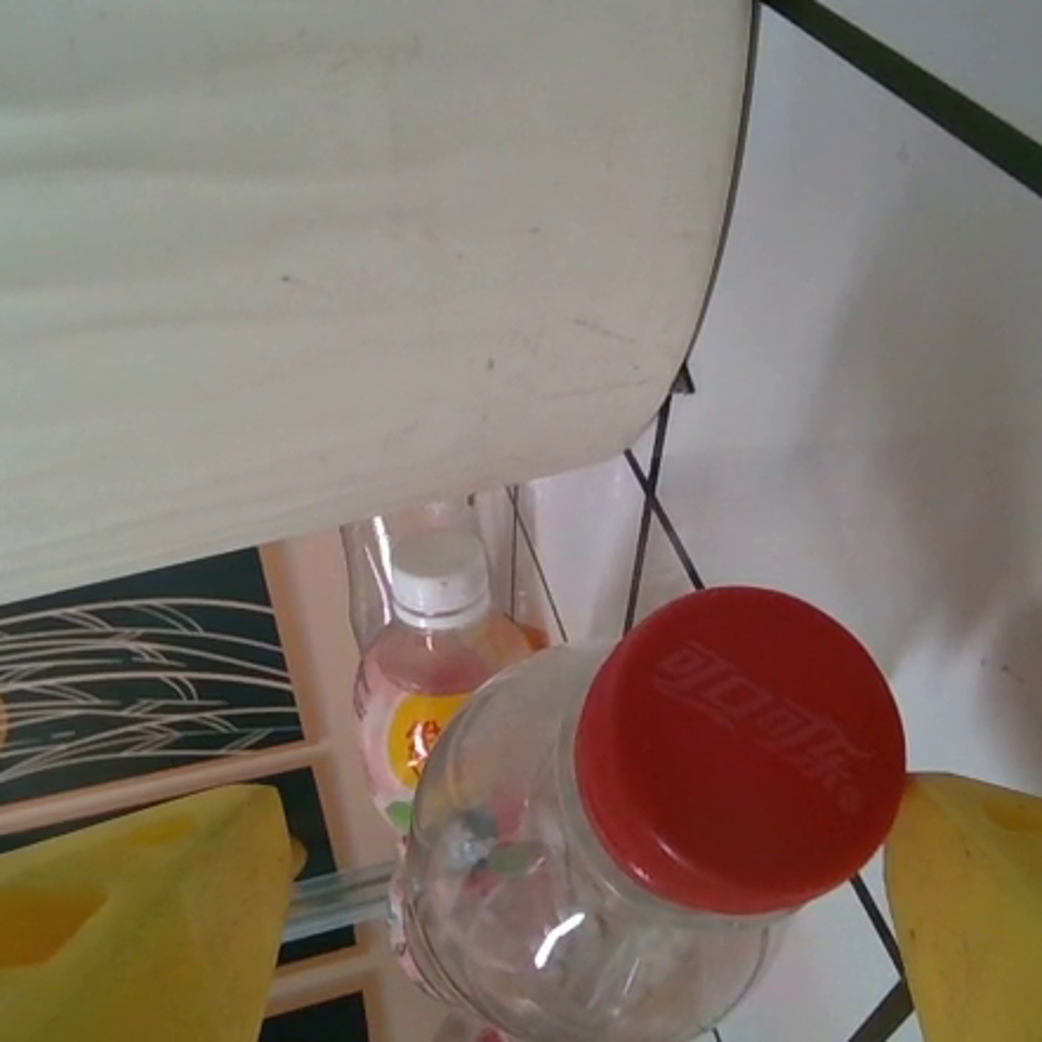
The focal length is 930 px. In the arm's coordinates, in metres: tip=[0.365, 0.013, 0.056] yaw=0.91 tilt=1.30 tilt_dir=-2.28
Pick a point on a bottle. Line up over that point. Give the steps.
Bottle: at (449, 640)
Spot straight below the gripper: (976, 740)
Gap right in the picture: about -0.180 m
Gap up in the picture: about -0.091 m, ignoring height (the point only appears above the landing spot because of the viewpoint)
Picture right, in the arm's axes = (cos(yaw), sin(yaw)) = (cos(0.91), sin(0.91)) = (0.614, 0.790)
Picture up, in the arm's axes = (-sin(yaw), cos(yaw)) = (-0.790, 0.614)
Move = gap right * picture right + gap up * picture up = -0.180 * (0.614, 0.790) + (-0.091) * (-0.790, 0.614) = (-0.039, -0.198) m
New position = tip + move = (0.365, 0.013) + (-0.039, -0.198) = (0.326, -0.185) m
Distance to move = sqrt((-0.039)^2 + (-0.198)^2) = 0.202 m
Lined up already (within 0.02 m)? 0.202 >= 0.02, so no
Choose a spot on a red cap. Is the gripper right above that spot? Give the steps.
Red cap: at (741, 746)
Spot straight below the gripper: (976, 740)
Gap right in the picture: about 0.007 m, ignoring height (the point only appears left of the landing spot because of the viewpoint)
Gap up in the picture: about 0.013 m
Picture right, in the arm's axes = (cos(yaw), sin(yaw)) = (cos(0.91), sin(0.91)) = (0.614, 0.790)
Picture up, in the arm's axes = (-sin(yaw), cos(yaw)) = (-0.790, 0.614)
Move = gap right * picture right + gap up * picture up = 0.007 * (0.614, 0.790) + 0.013 * (-0.790, 0.614) = (-0.006, 0.014) m
New position = tip + move = (0.365, 0.013) + (-0.006, 0.014) = (0.359, 0.027) m
Distance to move = sqrt((-0.006)^2 + 0.014^2) = 0.015 m
Lined up (within 0.02 m)? 0.015 < 0.02, so yes
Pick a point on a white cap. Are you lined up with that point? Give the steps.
White cap: at (442, 592)
Spot straight below the gripper: (976, 740)
Gap right in the picture: about -0.177 m
Gap up in the picture: about -0.072 m, ignoring height (the point only appears above the landing spot because of the viewpoint)
Picture right, in the arm's axes = (cos(yaw), sin(yaw)) = (cos(0.91), sin(0.91)) = (0.614, 0.790)
Picture up, in the arm's axes = (-sin(yaw), cos(yaw)) = (-0.790, 0.614)
Move = gap right * picture right + gap up * picture up = -0.177 * (0.614, 0.790) + (-0.072) * (-0.790, 0.614) = (-0.052, -0.184) m
New position = tip + move = (0.365, 0.013) + (-0.052, -0.184) = (0.313, -0.171) m
Distance to move = sqrt((-0.052)^2 + (-0.184)^2) = 0.191 m
Lined up (within 0.02 m)? 0.191 >= 0.02, so no
